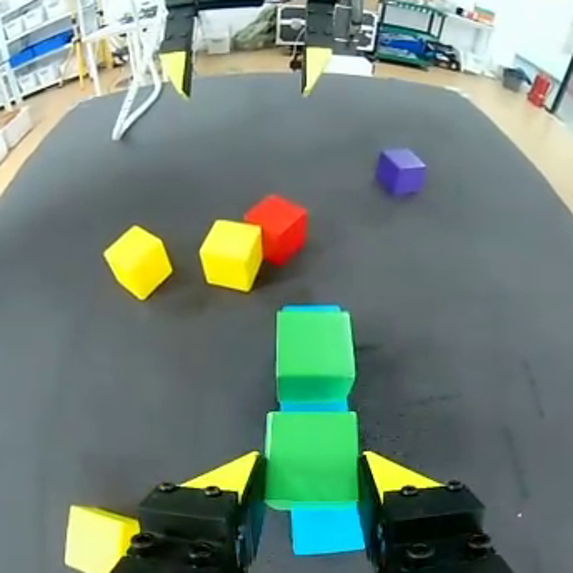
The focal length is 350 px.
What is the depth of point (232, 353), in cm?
19.5
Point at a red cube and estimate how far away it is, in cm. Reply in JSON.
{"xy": [282, 220], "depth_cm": 21.5}
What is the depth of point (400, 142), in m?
0.34
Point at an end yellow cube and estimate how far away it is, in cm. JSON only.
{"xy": [100, 533], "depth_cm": 10.9}
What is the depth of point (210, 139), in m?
0.32
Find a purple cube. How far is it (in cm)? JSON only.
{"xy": [400, 170], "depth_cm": 26.6}
